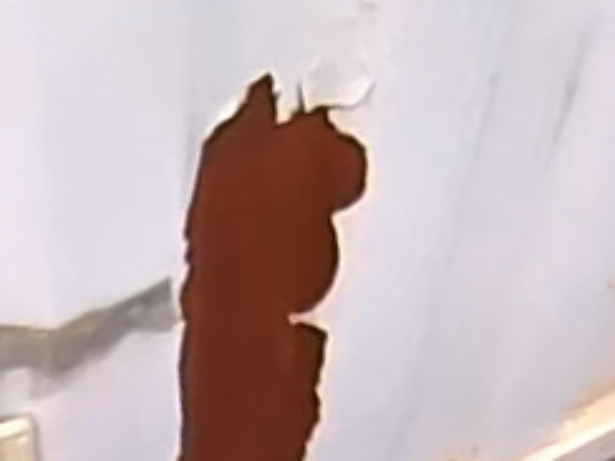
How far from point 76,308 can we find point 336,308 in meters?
0.187

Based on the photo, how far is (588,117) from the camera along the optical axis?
2.624 feet

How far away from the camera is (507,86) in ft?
2.350

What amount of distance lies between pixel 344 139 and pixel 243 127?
0.172 ft

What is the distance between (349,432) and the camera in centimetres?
88.5

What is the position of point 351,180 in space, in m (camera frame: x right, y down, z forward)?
(0.021, -0.024, 0.691)

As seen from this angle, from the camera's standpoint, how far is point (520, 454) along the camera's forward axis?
3.511ft

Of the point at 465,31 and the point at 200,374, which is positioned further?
the point at 200,374

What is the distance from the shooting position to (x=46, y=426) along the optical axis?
688mm

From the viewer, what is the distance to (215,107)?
612mm

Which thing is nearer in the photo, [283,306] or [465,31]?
[465,31]

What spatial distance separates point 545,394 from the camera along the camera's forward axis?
1038 millimetres

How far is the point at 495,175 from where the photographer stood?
78.0 cm

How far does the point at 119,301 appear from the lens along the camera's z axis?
2.092ft

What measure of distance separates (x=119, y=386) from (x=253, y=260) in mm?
90

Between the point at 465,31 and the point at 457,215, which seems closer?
the point at 465,31

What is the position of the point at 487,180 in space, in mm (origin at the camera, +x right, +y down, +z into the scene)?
(98, -27, 775)

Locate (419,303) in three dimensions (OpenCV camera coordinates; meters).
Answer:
(0.065, 0.043, 0.831)

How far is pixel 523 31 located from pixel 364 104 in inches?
3.59

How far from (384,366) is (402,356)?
16 mm

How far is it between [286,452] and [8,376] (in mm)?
238
